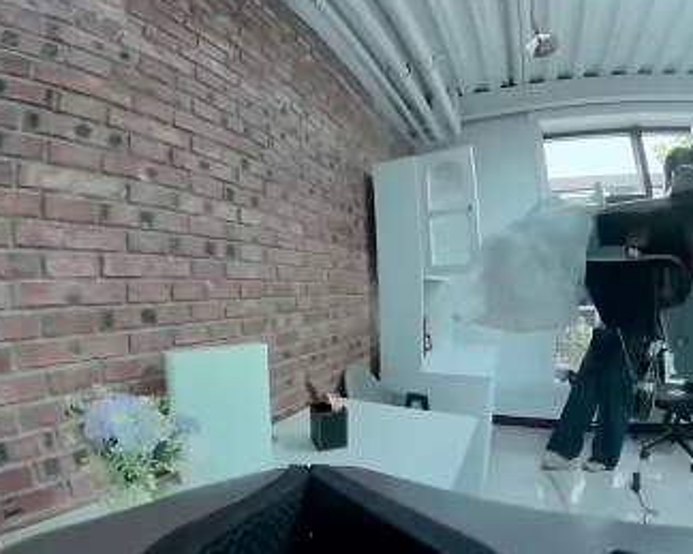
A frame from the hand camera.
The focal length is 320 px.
- the spot at (529,343) vs the spot at (460,180) nearer: The spot at (460,180)
- the spot at (103,351) vs the spot at (439,219) nearer: The spot at (103,351)
- the spot at (529,187) vs the spot at (219,78) nearer: The spot at (219,78)
- the spot at (373,148) camera depth: 7.1 ft
- Distance (the spot at (103,351), the spot at (460,180)): 5.8 ft
- Euclidean the spot at (439,219)–the spot at (529,343): 5.7 ft
